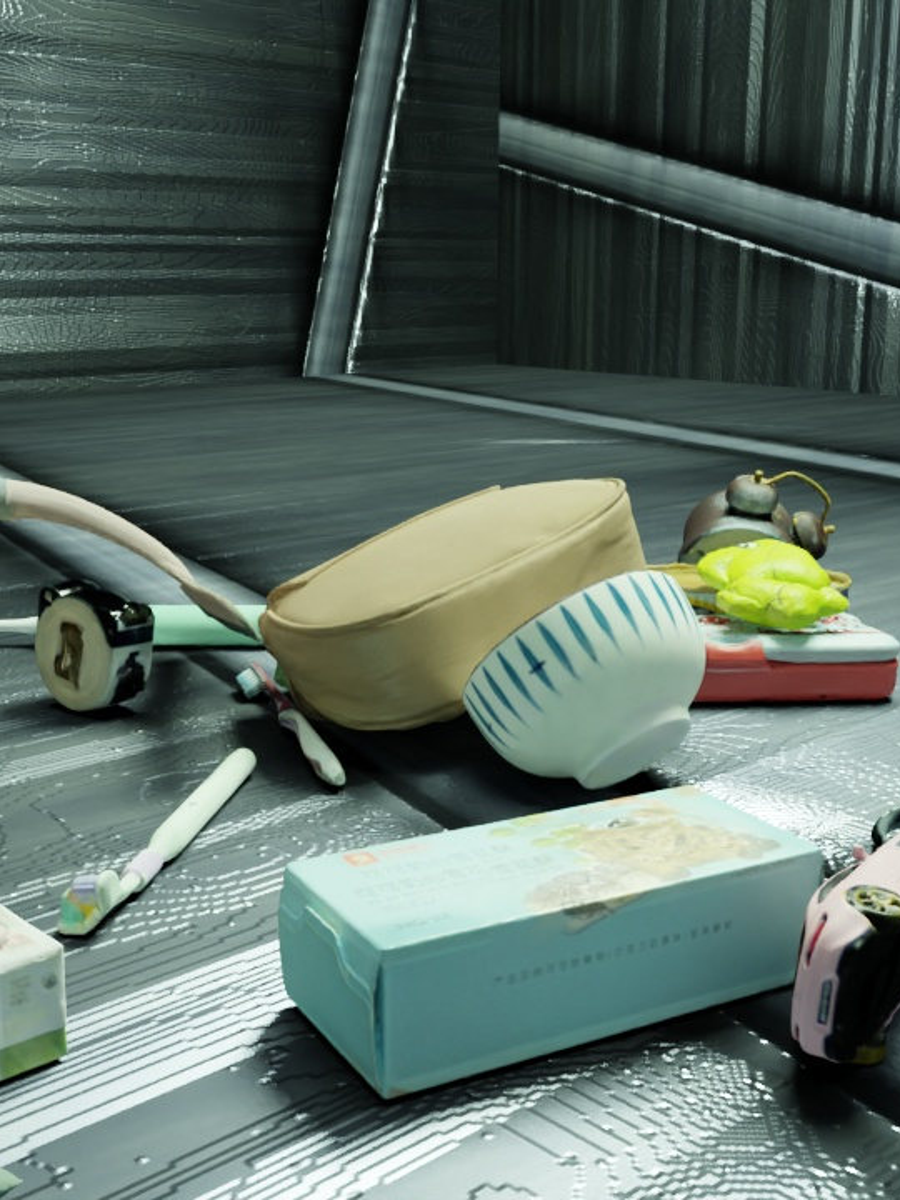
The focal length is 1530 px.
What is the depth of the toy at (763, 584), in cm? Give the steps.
Edge pixels: (711, 602), (848, 602)
Physical size ≈ 7.9 cm
Size in the image = 848 − 711 = 137 px
Distance = focal length × physical size ÷ size in the image = 1530 × 7.9 ÷ 137 = 88.2 cm
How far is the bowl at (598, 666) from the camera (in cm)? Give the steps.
Edge pixels: (485, 741), (695, 612)
Physical size ≈ 11.5 cm
Size in the image = √((695 − 485)² + (741 − 612)²) = 246 px
Distance = focal length × physical size ÷ size in the image = 1530 × 11.5 ÷ 246 = 71.5 cm
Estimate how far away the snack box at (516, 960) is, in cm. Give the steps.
Edge pixels: (282, 981), (822, 878)
Physical size ≈ 18.4 cm
Size in the image = √((822 − 282)² + (981 − 878)²) = 550 px
Distance = focal length × physical size ÷ size in the image = 1530 × 18.4 ÷ 550 = 51.2 cm
